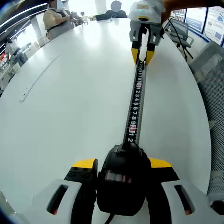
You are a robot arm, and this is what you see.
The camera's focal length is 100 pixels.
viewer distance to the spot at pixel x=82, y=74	11 inches
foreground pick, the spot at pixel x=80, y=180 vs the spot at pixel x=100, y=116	the spot at pixel x=80, y=180
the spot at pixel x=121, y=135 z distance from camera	7 inches
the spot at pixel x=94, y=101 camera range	9 inches
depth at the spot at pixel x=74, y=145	7 inches
